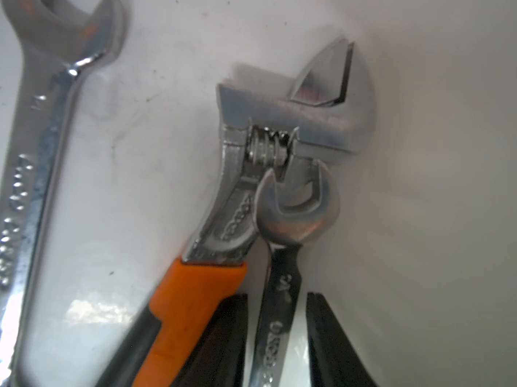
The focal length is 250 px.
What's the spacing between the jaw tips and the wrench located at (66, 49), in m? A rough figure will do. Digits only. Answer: 0.11
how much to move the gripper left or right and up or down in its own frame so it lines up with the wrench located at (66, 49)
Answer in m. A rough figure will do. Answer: left 0.06, up 0.08
